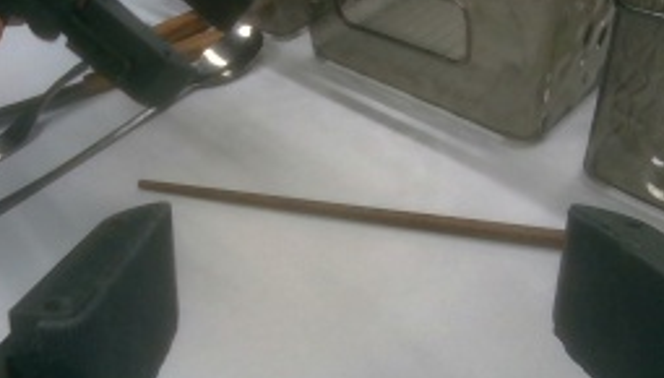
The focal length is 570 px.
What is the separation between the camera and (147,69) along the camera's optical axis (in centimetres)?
18.7

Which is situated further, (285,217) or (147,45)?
(285,217)

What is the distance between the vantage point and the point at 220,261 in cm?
23.2

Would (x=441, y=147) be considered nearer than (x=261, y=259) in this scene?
No

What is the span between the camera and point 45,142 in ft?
1.035

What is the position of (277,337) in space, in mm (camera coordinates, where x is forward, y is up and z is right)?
(202, -53, -20)

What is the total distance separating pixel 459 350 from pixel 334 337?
0.043 m

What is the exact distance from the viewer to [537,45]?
0.737 ft

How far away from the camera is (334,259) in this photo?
22.6cm

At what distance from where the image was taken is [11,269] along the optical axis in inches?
9.65

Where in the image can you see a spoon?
(207,69)

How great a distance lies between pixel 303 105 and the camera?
30.7 cm

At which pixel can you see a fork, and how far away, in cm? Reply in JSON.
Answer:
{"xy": [9, 131], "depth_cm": 32.1}

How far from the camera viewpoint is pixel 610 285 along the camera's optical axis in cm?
8.6

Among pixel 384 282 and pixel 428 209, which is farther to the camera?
pixel 428 209

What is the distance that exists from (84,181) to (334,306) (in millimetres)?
155

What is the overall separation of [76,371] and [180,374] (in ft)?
0.464

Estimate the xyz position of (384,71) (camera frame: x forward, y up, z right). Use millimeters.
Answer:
(298, 61, 27)

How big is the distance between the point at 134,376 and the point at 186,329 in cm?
13.7
